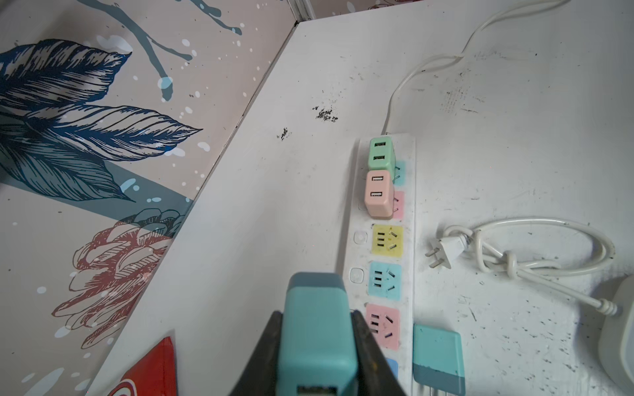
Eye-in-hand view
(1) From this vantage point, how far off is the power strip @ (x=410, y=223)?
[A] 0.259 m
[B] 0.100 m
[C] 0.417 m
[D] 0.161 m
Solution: A
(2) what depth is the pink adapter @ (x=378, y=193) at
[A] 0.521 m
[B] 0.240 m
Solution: B
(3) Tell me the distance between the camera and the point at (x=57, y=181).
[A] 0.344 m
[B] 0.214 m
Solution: A
